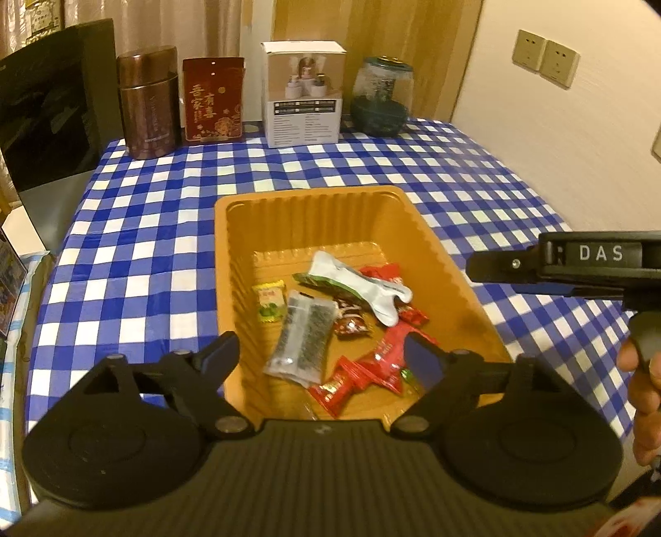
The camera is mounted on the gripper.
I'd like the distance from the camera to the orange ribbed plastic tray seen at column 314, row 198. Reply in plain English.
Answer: The distance from the camera to the orange ribbed plastic tray seen at column 314, row 198 is 33 cm.
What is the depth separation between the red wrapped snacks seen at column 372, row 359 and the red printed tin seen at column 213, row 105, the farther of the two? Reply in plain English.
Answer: The distance from the camera to the red printed tin seen at column 213, row 105 minus the distance to the red wrapped snacks seen at column 372, row 359 comes out to 22 cm.
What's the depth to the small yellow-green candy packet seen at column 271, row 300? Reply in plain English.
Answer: The camera is separated from the small yellow-green candy packet seen at column 271, row 300 by 29 cm.
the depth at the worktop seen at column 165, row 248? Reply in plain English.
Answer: The distance between the lens and the worktop seen at column 165, row 248 is 33 cm.
